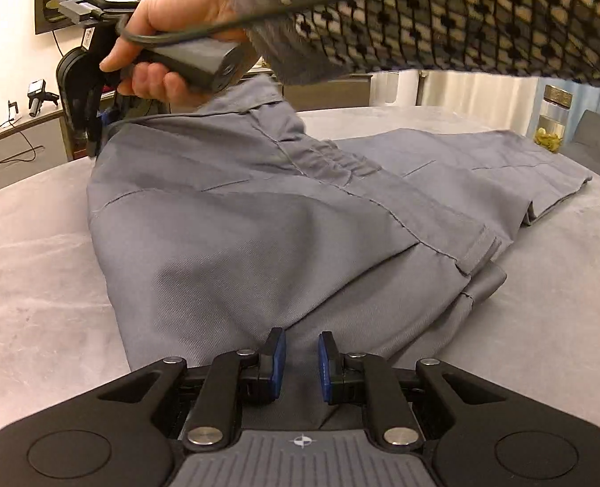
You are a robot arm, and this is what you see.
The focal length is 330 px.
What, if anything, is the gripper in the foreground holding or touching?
The gripper's open jaws are positioned at the edge of the grey fabric, but it is unclear whether they are touching it.
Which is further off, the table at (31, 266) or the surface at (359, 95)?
the surface at (359, 95)
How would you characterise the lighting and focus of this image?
The scene is brightly lit and the fabric is reasonably clear, although the hand above it appears slightly blurred.
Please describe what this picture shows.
A grey garment, apparently a pair of trousers, lies on a pale table in front of a black gripper, while a person's hand holds a dark device above it and a jar stands in the background.
